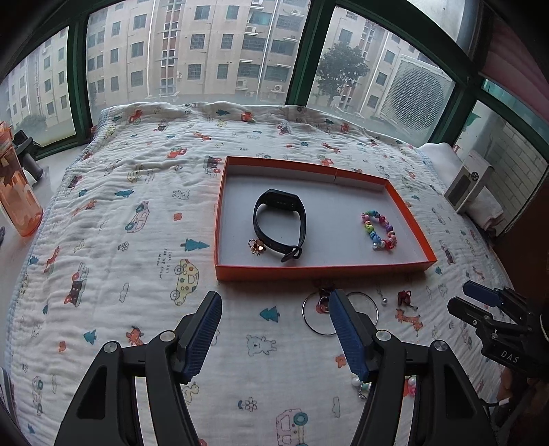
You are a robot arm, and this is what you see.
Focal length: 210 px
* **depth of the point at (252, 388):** 0.144 m
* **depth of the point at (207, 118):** 0.423 m
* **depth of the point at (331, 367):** 0.166 m
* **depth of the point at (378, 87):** 0.459 m
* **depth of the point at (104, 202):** 0.232 m
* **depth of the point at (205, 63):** 0.355 m
